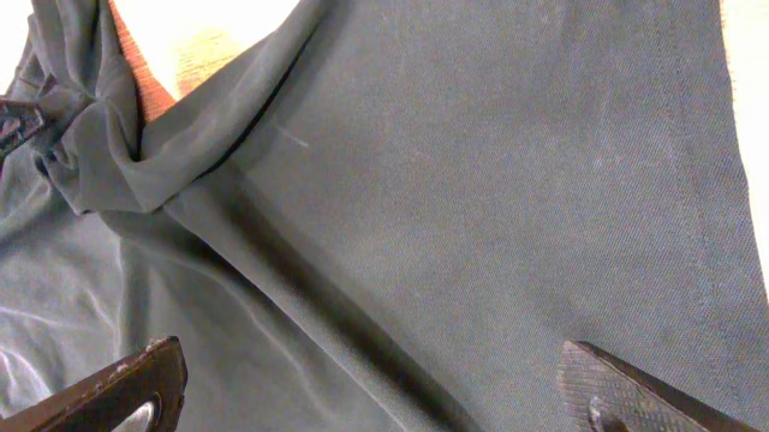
How far off is the garment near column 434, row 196 from the hand's fingertips, in cm? No need to be exact. Tell me briefly.
Answer: Approximately 10 cm.
